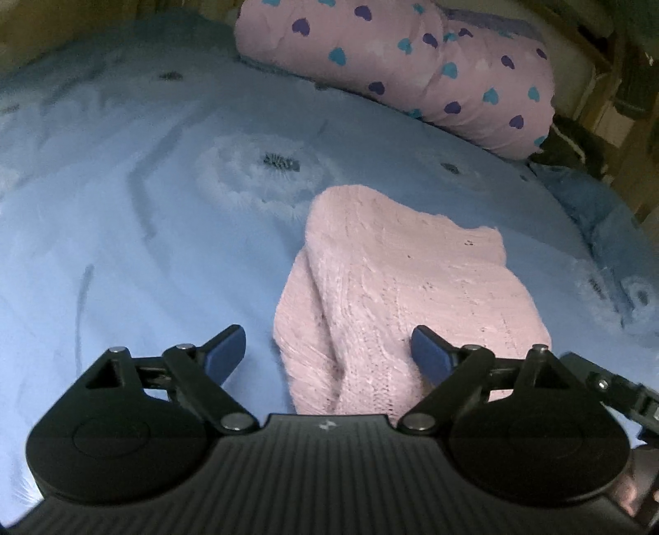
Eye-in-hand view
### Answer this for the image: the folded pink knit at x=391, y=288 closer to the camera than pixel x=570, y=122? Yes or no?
yes

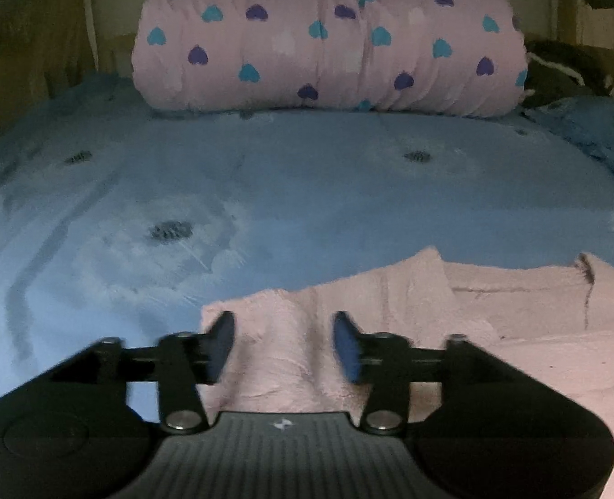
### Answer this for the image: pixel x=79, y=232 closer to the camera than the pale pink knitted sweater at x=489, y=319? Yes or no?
no

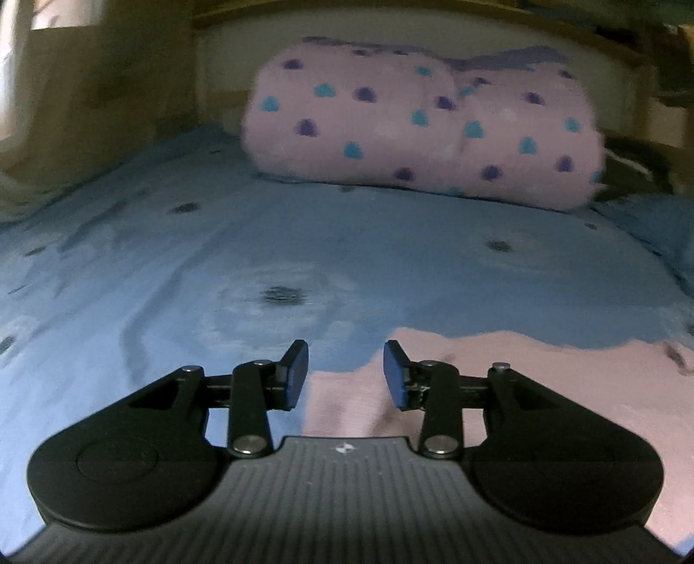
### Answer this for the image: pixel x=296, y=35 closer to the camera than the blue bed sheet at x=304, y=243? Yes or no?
no

